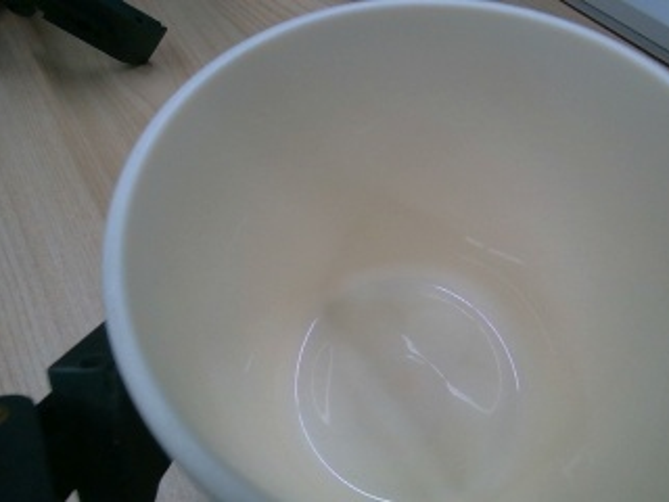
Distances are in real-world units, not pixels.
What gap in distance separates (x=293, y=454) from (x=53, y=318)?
3.76 inches

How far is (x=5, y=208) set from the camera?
177mm

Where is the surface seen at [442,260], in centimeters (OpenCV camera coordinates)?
(3.2, 0.3, 13.4)

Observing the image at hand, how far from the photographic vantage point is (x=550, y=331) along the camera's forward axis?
0.112 m

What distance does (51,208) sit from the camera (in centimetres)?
17.6

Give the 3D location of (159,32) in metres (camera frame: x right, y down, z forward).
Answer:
(-0.075, -0.095, 0.202)

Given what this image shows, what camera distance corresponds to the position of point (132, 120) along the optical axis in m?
0.197

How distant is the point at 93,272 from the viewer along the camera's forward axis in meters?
0.160

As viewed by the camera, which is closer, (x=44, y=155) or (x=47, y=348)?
(x=47, y=348)

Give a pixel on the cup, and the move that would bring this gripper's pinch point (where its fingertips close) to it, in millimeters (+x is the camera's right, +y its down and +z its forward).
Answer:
(454, 260), offset (17, -4, 21)

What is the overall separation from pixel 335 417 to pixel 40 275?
0.373ft

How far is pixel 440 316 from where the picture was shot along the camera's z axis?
133 mm

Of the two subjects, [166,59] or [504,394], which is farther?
[166,59]

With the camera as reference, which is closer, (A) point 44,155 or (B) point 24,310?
(B) point 24,310

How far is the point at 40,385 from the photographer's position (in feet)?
0.461

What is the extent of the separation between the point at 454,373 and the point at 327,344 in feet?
0.120

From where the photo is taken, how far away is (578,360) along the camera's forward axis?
0.328 feet
